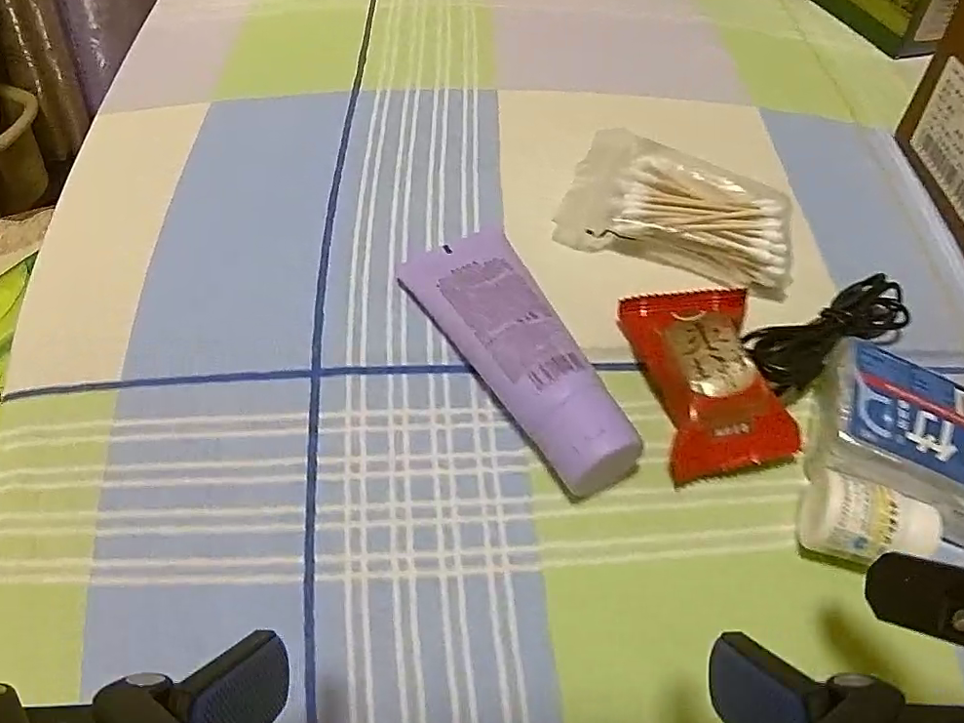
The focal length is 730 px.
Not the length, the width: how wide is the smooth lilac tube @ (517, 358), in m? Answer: 0.034m
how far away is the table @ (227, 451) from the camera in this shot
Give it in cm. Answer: 23.6cm
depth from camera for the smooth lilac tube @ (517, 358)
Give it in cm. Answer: 23.7cm
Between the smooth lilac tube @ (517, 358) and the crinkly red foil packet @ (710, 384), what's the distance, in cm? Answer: 6.6cm
